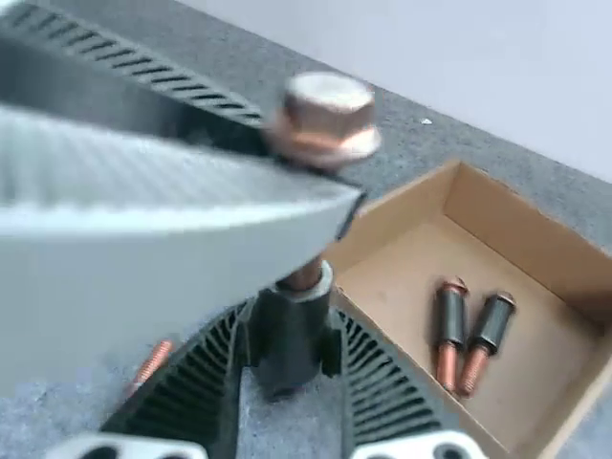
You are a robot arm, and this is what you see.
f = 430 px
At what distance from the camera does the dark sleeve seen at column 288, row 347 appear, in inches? approx. 4.4 inches
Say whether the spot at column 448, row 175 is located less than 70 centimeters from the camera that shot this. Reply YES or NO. YES
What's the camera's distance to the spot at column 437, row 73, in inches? approx. 17.7 inches
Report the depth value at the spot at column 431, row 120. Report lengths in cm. approx. 45.7 centimeters
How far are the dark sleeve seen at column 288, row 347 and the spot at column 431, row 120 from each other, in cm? approx. 39.7 centimeters
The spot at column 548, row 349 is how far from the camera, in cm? approx. 26.8 centimeters
